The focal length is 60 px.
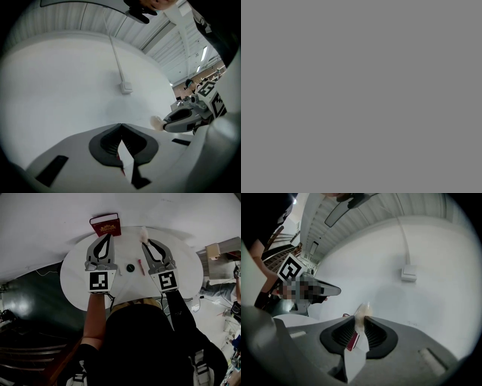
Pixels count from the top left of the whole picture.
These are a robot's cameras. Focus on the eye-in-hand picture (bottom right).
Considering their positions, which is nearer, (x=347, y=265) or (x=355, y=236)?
(x=347, y=265)

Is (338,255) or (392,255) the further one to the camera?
(338,255)

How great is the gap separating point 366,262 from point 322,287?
1.435ft

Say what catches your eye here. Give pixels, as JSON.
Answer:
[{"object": "puff", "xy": [362, 313]}]

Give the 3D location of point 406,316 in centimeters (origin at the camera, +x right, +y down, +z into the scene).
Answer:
(23.0, 14.0, 22.4)

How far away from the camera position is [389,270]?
345mm

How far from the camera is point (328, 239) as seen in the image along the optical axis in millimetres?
1286

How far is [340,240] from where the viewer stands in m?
1.30

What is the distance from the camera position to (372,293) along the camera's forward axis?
36.9 centimetres

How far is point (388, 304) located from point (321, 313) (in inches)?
35.19

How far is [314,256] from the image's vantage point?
1.90m

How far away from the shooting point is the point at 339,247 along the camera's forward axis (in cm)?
116.2

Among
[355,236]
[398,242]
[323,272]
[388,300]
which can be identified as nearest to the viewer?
[388,300]

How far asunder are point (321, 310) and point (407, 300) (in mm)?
975

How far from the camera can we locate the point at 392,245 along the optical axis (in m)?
0.38

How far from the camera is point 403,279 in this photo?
0.27 meters

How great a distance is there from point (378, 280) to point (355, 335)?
36.6 centimetres

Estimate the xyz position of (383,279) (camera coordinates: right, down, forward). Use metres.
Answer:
(0.148, -0.059, 0.354)
